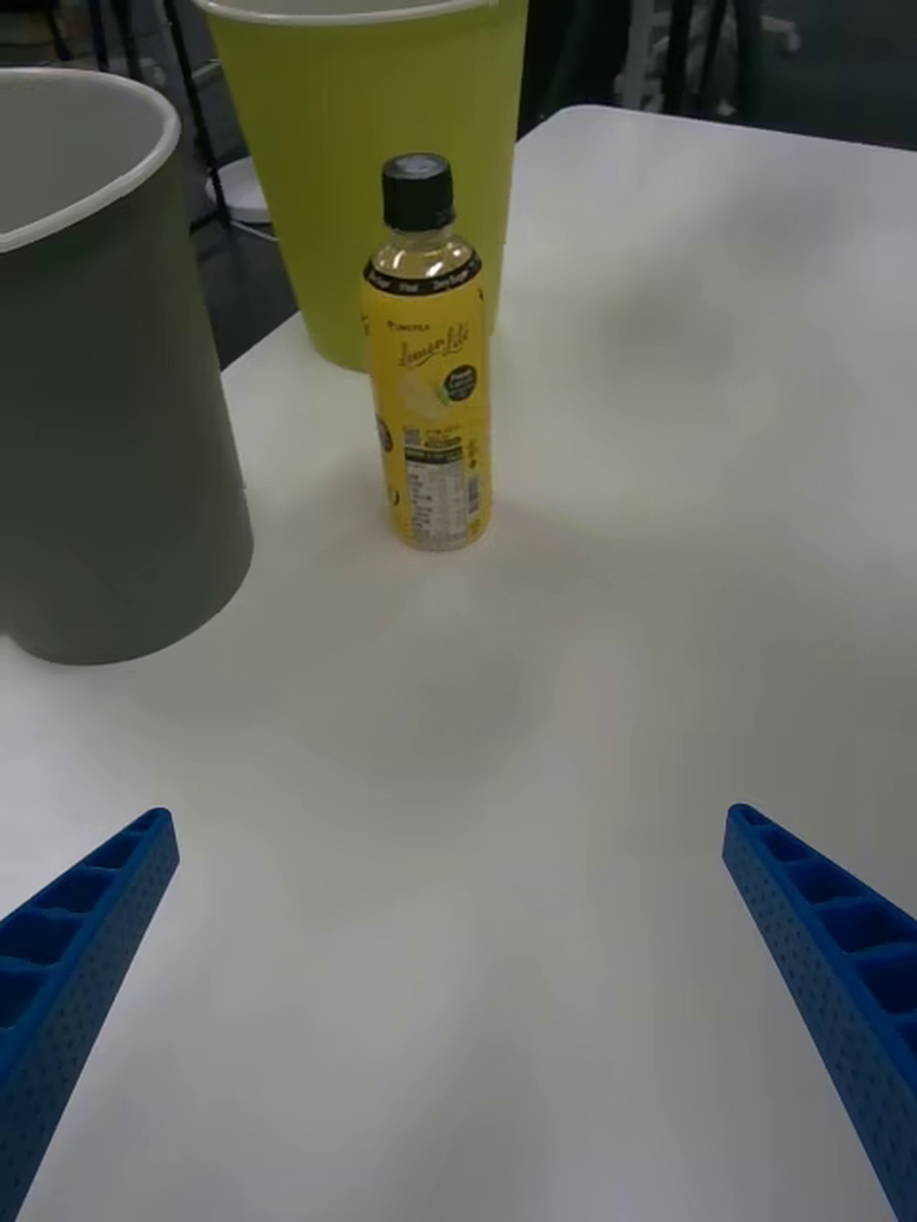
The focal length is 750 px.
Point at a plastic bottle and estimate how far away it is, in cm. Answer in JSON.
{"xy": [430, 365], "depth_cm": 35.2}
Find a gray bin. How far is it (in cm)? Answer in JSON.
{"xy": [94, 384], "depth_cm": 29.3}
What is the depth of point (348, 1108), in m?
0.278
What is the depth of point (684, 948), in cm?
30.9
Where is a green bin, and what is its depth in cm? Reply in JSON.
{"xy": [365, 170], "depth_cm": 44.8}
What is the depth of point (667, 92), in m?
1.528
